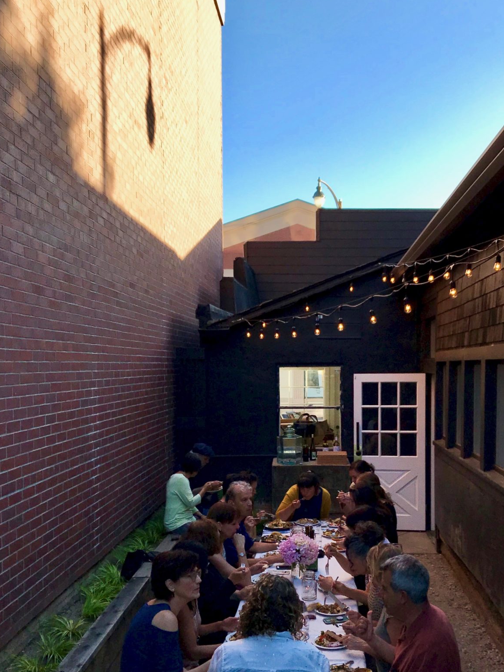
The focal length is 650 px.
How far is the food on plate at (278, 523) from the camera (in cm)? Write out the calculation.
Opposite edges: (264, 524), (292, 524)
True span ~ 27.7 cm
Apparent span = 292 - 264 = 28 px
Distance = focal length * true span / apparent span = 650 * 27.7 / 28 = 643.0 cm
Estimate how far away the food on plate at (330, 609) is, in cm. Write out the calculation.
Opposite edges: (312, 610), (344, 610)
True span ~ 20.5 cm
Apparent span = 344 - 312 = 32 px
Distance = focal length * true span / apparent span = 650 * 20.5 / 32 = 416.4 cm
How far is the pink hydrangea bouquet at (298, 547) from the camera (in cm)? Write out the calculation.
Opposite edges: (277, 549), (318, 549)
True span ~ 29.3 cm
Apparent span = 318 - 277 = 41 px
Distance = focal length * true span / apparent span = 650 * 29.3 / 41 = 464.5 cm
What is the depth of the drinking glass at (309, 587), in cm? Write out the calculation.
Opposite edges: (309, 569), (309, 601)
True span ~ 22.0 cm
Apparent span = 601 - 569 = 32 px
Distance = focal length * true span / apparent span = 650 * 22.0 / 32 = 446.9 cm
